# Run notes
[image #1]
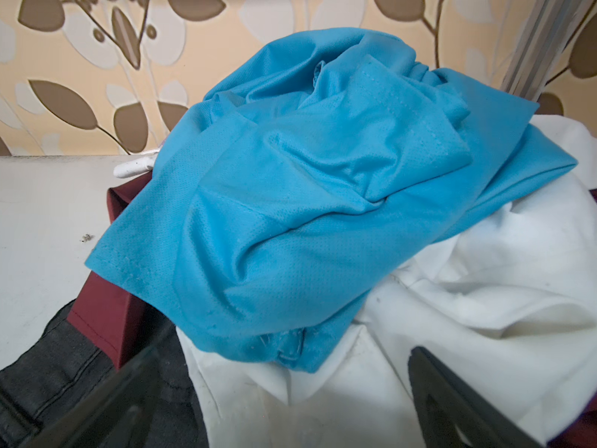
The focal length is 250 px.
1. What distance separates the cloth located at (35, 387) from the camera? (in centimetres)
about 16.6 cm
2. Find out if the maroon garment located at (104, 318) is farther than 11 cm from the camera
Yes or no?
yes
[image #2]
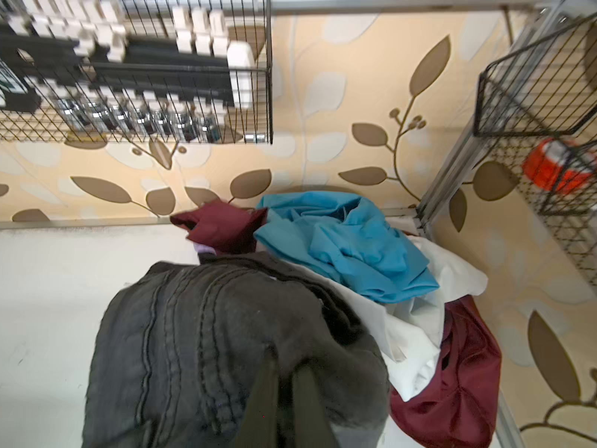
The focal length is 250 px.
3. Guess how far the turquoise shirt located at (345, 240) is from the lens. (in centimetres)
about 44.2 cm
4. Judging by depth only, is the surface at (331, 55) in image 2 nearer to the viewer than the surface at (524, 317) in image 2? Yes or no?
yes
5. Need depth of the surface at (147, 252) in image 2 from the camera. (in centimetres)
about 53.9 cm
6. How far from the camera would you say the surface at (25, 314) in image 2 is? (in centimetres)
about 45.0 cm
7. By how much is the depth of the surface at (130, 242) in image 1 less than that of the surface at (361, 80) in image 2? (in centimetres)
26.3 cm
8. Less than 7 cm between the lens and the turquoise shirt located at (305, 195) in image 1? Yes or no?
no
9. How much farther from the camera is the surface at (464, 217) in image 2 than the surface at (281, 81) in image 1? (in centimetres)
32.7 cm
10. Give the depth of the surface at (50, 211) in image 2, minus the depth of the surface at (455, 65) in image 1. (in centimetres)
18.0 cm
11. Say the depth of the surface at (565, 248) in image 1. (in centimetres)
about 14.0 cm
